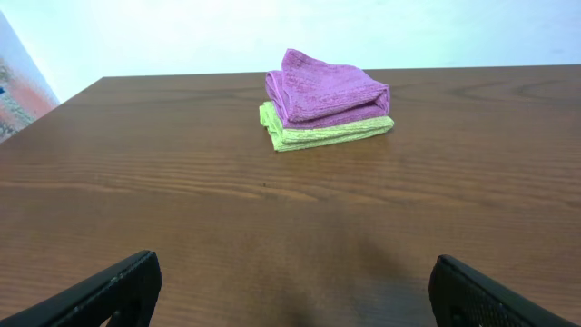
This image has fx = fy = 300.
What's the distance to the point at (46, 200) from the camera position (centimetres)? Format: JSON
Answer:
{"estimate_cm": 34.9}
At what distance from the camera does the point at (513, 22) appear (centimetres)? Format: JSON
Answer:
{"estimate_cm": 52.8}
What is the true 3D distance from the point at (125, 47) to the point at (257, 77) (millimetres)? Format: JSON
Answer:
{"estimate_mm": 321}
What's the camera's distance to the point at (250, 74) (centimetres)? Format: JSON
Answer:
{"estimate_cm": 59.0}
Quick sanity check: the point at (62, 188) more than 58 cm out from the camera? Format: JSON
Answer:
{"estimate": false}
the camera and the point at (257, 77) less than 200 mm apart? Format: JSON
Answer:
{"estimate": false}
